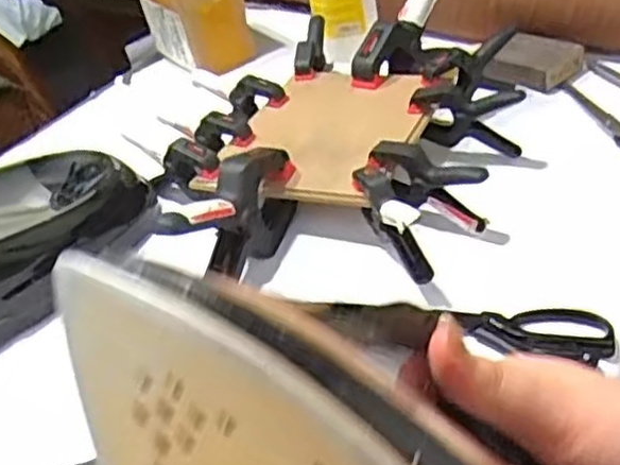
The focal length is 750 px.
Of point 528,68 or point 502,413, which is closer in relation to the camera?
point 502,413

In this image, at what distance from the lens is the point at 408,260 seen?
1.938 feet

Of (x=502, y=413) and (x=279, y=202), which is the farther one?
(x=279, y=202)

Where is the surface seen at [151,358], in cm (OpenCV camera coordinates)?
(-3.9, 3.2, 19.5)

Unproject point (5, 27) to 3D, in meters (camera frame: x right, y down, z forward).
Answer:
(-0.791, -0.539, 2.169)

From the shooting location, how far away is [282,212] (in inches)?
26.10

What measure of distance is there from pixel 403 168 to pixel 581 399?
1.296ft

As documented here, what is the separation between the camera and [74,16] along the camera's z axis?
1.478 metres

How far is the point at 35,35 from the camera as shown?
91.68 inches

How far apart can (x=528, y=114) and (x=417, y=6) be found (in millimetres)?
160

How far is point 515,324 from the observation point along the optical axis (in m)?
0.531

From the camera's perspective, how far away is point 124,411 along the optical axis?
201 mm

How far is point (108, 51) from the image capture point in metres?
1.560

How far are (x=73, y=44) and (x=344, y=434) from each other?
4.986ft

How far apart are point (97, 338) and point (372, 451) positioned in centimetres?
7.9

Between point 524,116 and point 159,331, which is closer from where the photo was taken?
point 159,331

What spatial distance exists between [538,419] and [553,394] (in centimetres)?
1.1

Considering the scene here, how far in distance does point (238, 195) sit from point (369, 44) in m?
0.248

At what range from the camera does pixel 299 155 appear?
0.675m

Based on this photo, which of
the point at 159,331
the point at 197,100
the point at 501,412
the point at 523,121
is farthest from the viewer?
the point at 197,100

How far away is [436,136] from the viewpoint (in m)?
0.720

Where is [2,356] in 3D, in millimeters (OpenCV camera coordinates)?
(-235, 97, 618)

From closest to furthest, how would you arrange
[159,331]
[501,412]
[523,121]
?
1. [159,331]
2. [501,412]
3. [523,121]
